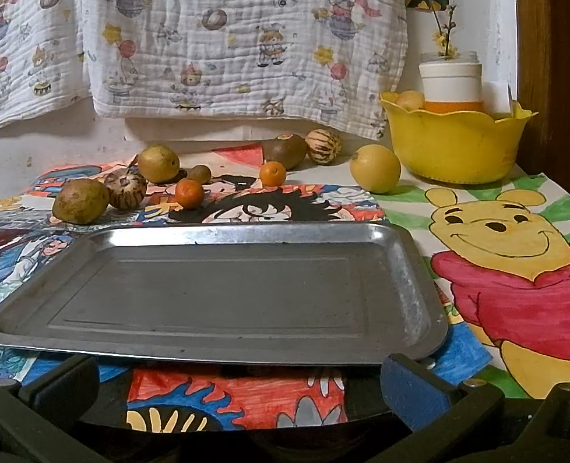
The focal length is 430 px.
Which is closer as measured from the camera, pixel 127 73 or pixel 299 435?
pixel 299 435

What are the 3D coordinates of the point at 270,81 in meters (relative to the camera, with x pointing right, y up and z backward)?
(-0.017, 0.216, -0.606)

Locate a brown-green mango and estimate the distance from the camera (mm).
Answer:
(80, 200), 435 mm

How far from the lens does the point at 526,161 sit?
1.804ft

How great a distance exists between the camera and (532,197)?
467 millimetres

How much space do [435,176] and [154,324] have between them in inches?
15.30

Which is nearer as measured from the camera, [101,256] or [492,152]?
[101,256]

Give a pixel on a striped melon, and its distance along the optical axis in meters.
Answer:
(124,190), 0.476 meters

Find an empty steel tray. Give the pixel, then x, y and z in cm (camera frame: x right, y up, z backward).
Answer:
(417, 269), at (9.2, -2.6, -29.3)

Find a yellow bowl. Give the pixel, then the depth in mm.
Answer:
[453, 141], 473 mm

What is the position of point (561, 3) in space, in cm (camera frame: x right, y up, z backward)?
(37.9, 30.7, -43.9)

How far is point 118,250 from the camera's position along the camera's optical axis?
390 mm

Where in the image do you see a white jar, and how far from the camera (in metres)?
(451,80), 0.483 metres

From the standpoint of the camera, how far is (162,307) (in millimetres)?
298

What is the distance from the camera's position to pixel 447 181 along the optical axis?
1.703 ft

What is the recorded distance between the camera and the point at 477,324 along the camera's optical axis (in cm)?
26.5

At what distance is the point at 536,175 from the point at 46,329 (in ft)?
1.93

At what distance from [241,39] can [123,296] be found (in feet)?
1.40

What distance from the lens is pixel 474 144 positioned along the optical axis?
46.7 centimetres

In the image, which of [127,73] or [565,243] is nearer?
[565,243]

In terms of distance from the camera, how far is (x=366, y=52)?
0.58 m

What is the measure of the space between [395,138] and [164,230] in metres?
0.33

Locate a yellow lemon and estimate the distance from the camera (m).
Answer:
(375,168), 0.484 m
